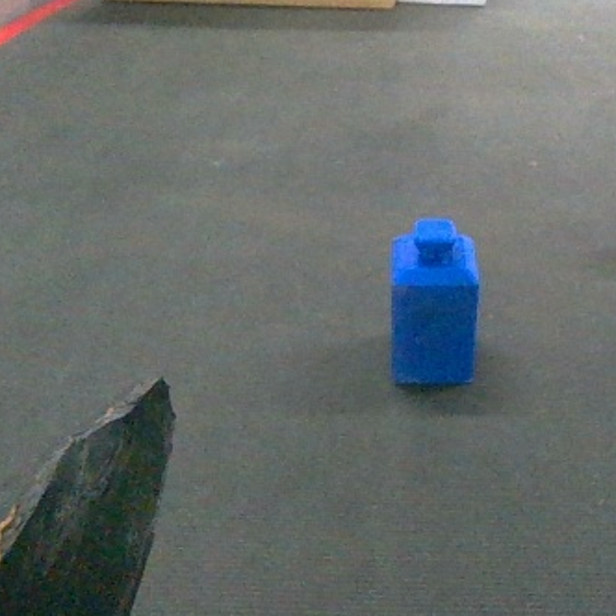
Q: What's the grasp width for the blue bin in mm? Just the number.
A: 44
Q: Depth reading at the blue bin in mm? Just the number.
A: 389
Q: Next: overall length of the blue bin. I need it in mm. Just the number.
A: 94
